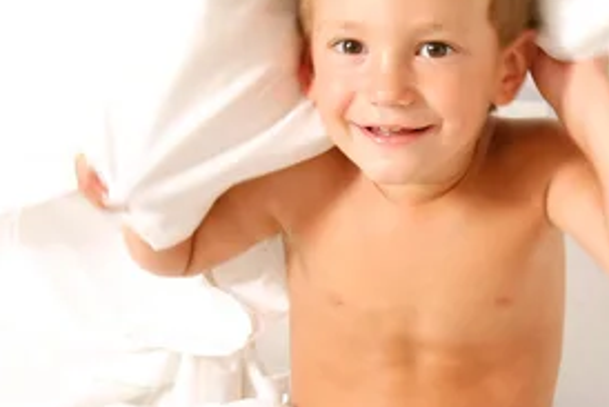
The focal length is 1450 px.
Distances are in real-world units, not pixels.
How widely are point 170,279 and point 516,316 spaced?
0.26 meters

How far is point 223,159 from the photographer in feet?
3.01

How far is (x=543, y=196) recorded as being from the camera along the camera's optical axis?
3.09 ft

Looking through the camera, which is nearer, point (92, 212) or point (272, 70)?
point (272, 70)

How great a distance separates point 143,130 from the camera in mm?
893

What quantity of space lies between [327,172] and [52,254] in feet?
0.75

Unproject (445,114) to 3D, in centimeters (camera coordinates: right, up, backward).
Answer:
(8, 5, -86)

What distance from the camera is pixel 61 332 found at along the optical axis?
3.67ft

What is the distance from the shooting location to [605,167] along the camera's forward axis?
0.88m

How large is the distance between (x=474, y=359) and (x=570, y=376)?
523mm

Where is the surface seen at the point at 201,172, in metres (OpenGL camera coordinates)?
(-0.07, 0.02, -0.92)

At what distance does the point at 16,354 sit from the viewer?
1.25 metres

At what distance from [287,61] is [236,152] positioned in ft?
0.22

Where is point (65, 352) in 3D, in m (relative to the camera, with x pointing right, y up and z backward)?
(-0.20, -0.13, -1.25)

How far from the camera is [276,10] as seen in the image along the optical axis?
901mm

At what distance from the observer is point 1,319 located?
125cm

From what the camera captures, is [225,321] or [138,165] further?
[225,321]

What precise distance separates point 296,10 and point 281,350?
0.57m

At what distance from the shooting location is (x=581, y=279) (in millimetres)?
1431

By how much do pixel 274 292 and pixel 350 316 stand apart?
0.11 meters
